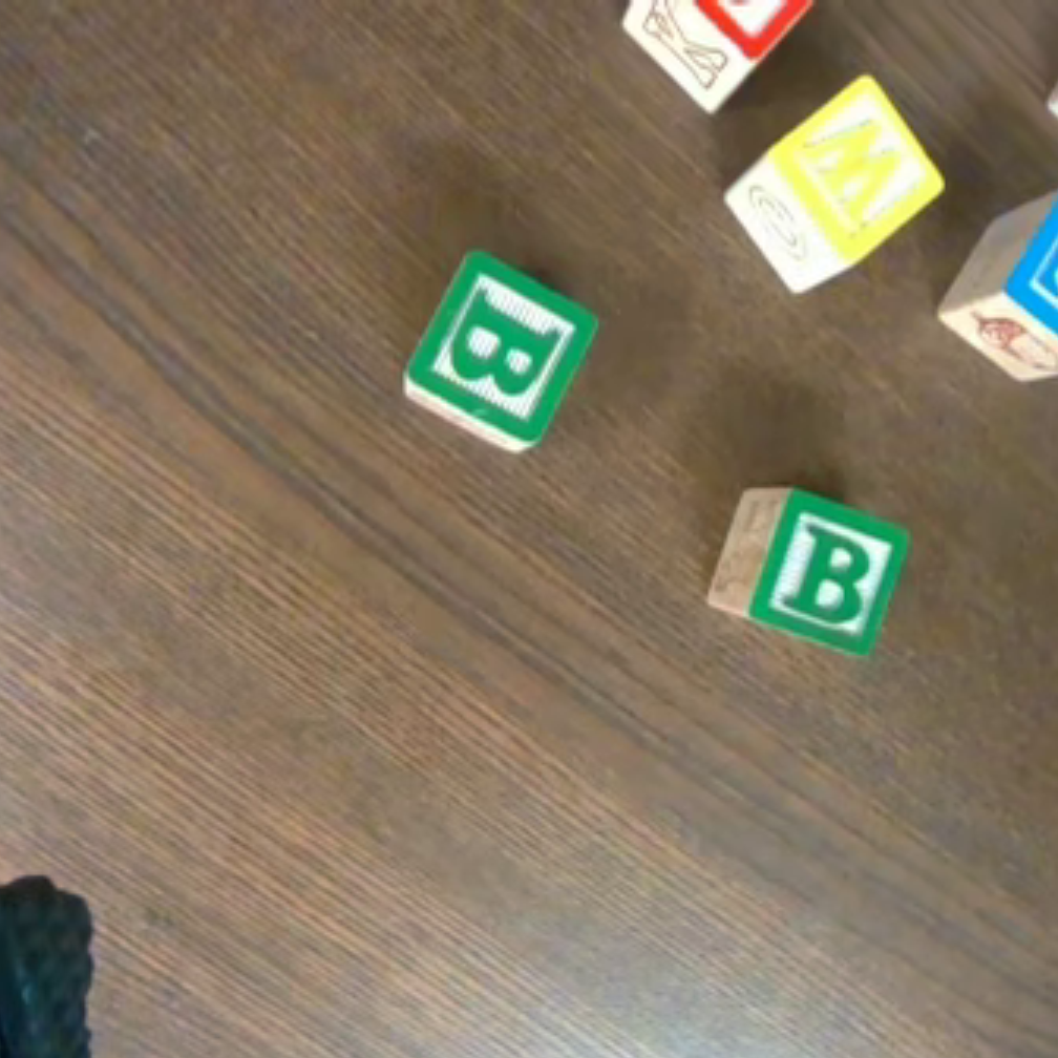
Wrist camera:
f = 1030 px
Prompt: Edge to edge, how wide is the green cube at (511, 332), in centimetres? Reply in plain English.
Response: The physical width of the green cube at (511, 332) comes out to 3.0cm.

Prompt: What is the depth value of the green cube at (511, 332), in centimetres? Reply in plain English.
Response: From the lens, the green cube at (511, 332) is about 20.7cm away.

